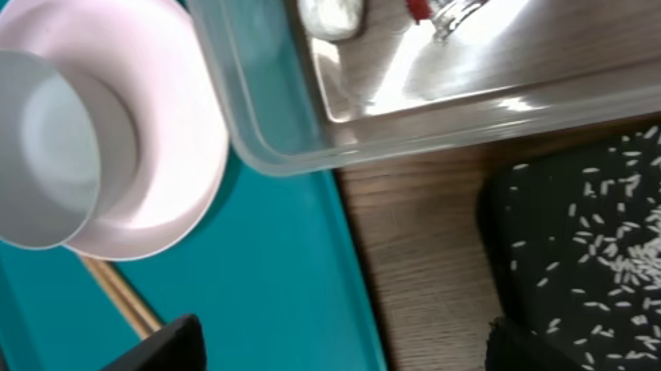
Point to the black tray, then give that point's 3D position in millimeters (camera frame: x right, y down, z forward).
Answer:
[536, 221], at (115, 20, 240)

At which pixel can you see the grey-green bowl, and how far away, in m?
[19, 148], 0.311 m

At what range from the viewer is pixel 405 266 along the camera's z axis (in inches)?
10.62

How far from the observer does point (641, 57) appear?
0.21m

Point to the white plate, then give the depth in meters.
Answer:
(172, 141), 0.289 meters

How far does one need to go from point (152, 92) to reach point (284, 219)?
0.12m

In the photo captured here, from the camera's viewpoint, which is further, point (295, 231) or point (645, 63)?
point (295, 231)

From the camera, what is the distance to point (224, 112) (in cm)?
17.1

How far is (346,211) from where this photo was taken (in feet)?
0.89

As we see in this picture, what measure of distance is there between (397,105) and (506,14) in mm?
75

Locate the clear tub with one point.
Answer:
(268, 141)

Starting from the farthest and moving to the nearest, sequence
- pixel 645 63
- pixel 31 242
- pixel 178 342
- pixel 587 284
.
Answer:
pixel 31 242 > pixel 587 284 > pixel 645 63 > pixel 178 342

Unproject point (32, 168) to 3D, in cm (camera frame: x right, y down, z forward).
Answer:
(-21.2, -1.2, 31.5)

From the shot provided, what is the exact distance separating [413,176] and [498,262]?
7.0cm

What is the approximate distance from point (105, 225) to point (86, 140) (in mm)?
60

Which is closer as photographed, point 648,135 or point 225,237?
point 648,135

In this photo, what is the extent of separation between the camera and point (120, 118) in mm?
276

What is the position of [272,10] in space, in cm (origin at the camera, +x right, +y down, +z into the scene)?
(-3.2, -9.8, 24.3)

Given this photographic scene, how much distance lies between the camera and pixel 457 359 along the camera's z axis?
27.4 cm

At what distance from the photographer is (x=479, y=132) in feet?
0.50

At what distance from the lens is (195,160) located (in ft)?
0.94
